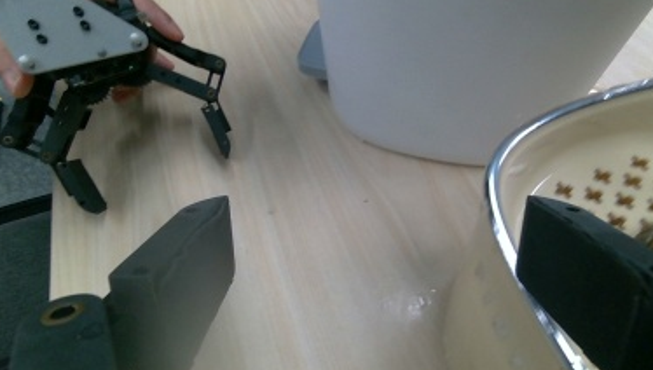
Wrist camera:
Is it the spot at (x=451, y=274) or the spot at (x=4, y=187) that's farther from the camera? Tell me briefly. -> The spot at (x=4, y=187), it's more distant.
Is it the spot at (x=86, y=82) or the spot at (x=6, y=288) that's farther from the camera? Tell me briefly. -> The spot at (x=6, y=288), it's more distant.
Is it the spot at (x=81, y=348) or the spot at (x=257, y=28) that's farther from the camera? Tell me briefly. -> The spot at (x=257, y=28), it's more distant.
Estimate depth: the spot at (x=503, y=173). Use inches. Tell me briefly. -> Close to 5.0 in.
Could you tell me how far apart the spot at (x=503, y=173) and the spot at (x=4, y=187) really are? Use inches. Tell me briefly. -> Roughly 58.1 in in a straight line.
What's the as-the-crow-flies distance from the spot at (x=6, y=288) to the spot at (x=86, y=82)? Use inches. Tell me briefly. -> Looks like 7.5 in.
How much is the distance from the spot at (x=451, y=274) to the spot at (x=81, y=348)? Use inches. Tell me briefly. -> Roughly 8.5 in in a straight line.
